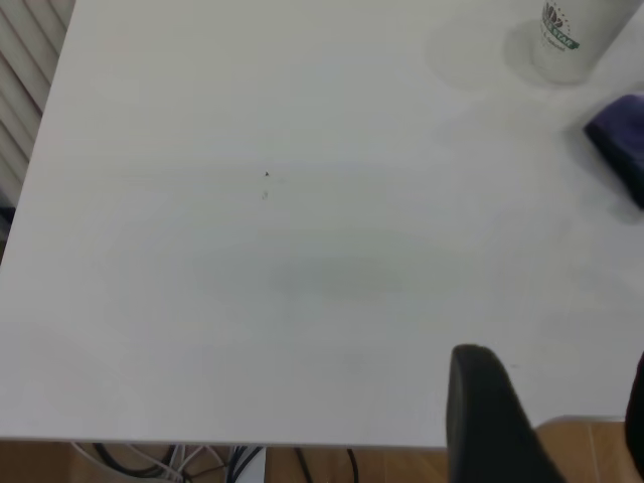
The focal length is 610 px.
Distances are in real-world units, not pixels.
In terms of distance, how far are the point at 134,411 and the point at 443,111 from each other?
0.379 m

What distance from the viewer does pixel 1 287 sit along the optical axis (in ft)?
1.729

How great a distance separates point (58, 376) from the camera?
0.495m

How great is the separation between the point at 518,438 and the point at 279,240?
45.3 cm

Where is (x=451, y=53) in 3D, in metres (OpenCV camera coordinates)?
(0.121, -0.193, 0.613)

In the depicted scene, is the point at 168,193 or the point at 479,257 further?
the point at 168,193

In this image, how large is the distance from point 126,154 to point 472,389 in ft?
1.741

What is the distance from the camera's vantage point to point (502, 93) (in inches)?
23.31

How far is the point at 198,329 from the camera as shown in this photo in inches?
19.95

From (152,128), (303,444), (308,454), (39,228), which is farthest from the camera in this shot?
(308,454)

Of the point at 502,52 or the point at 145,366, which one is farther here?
the point at 502,52

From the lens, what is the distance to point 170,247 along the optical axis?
21.16 inches

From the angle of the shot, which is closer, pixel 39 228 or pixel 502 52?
pixel 39 228

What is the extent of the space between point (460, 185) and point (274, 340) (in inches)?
8.48

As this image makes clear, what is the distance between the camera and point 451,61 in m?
0.609

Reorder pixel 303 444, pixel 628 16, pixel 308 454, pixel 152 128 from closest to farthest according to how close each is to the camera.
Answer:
pixel 303 444 < pixel 628 16 < pixel 152 128 < pixel 308 454

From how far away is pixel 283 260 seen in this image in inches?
20.84

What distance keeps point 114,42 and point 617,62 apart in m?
0.498

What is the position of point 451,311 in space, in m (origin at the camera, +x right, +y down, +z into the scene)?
(0.100, 0.052, 0.506)

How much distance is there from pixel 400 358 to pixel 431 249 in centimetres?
10.0

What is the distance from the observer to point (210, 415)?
18.87 inches

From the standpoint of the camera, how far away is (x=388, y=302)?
0.511 metres

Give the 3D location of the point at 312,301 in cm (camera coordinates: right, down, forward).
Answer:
(-1.4, 4.4, 51.3)
